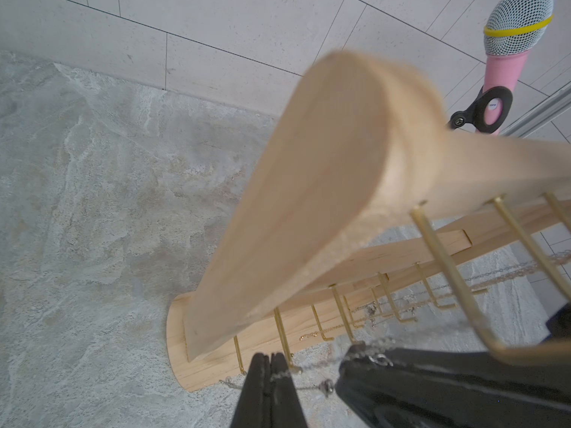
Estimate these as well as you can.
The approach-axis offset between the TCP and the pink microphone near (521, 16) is 23.2 cm.
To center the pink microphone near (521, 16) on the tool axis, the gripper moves 23.6 cm right and 14.1 cm up.
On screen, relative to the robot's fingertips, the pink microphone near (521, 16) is higher.
